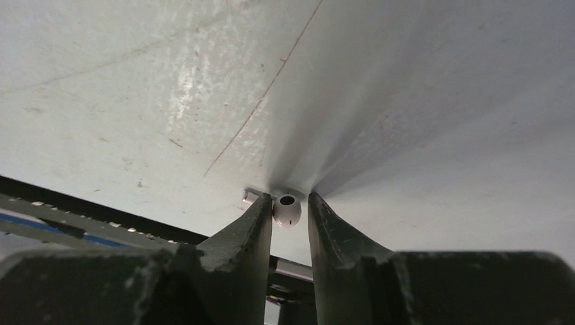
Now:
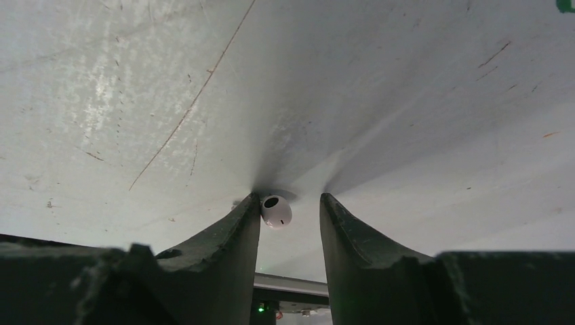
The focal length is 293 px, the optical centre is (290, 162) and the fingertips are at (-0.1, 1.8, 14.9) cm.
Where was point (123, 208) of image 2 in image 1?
[198, 193]
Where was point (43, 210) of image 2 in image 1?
[134, 188]
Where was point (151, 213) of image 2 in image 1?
[222, 200]
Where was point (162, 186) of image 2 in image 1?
[233, 175]
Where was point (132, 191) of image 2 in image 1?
[206, 177]
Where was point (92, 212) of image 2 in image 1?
[173, 194]
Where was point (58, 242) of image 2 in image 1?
[145, 218]
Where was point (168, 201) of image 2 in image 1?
[238, 189]
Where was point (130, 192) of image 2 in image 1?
[205, 178]
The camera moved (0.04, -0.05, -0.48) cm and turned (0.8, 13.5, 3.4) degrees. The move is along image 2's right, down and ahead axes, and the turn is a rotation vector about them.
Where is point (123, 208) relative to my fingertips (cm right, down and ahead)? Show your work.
Same point in image 1: (198, 193)
Lens distortion: small
Without the rotation = (198, 193) rotated by (-0.8, -13.5, -3.4) degrees = (117, 209)
Shift in x = 117 - 123 = -6 px, too small to triangulate
Depth ≈ 15.4 cm
Right of the camera = (x - centre x) · depth / focal length = (123 - 290) · 15.4 / 293 = -8.8 cm
Down from the camera = (y - centre y) · depth / focal length = (208 - 162) · 15.4 / 293 = 2.4 cm
Offset = (right, down, depth) - fingertips = (-8.8, 2.4, 15.4) - (-0.1, 1.8, 14.9) = (-8.7, 0.6, 0.5) cm
Between the fingers? no
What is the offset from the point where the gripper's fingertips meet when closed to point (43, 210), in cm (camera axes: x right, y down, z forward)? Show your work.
Same point in image 1: (134, 188)
Lens distortion: small, but the parallax is too slight for a reliable depth
Depth ≈ 15.1 cm
Right of the camera ≈ -12.9 cm
Down from the camera ≈ 2.5 cm
Offset = (right, down, depth) - fingertips = (-12.9, 2.5, 15.1) - (-0.1, 1.8, 14.9) = (-12.8, 0.7, 0.2) cm
Between the fingers? no
